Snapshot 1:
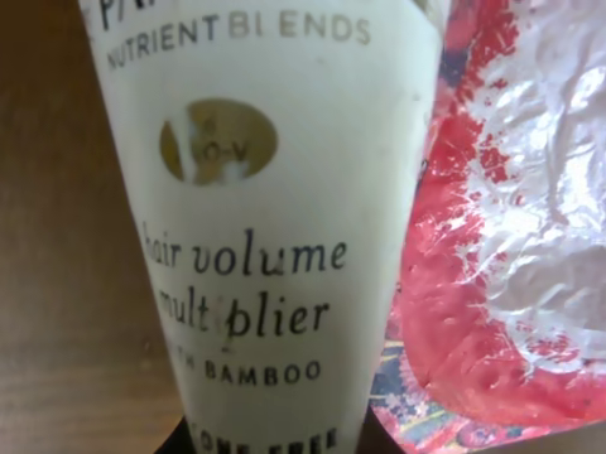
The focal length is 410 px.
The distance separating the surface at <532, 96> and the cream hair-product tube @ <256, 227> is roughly 72 mm.
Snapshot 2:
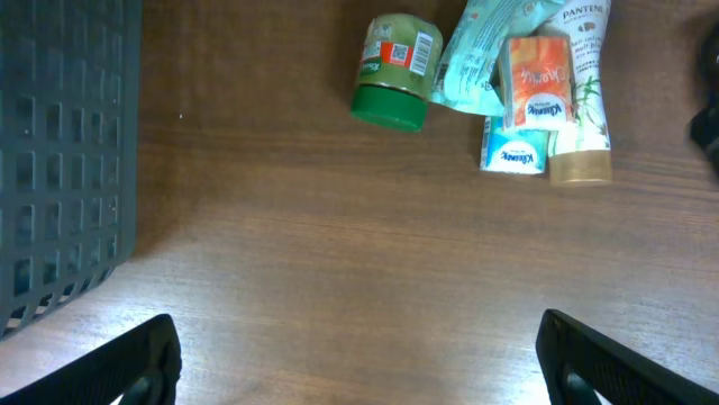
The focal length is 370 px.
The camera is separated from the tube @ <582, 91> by 304 mm.
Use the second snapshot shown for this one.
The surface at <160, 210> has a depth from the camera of 387 mm.
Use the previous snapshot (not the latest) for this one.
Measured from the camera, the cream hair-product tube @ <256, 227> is 47 mm away.
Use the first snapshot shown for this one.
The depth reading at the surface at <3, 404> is 140 mm.
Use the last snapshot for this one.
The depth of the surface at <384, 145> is 367 mm.
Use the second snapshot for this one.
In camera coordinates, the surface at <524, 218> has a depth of 363 mm.
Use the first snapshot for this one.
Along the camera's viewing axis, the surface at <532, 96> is 88 mm out.
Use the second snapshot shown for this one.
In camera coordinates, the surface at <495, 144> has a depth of 329 mm.
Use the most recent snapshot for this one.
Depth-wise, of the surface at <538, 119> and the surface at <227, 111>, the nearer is the surface at <538, 119>.
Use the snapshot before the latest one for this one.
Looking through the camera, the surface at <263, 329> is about 52 mm away.
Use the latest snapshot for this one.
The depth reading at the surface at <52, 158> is 264 mm.
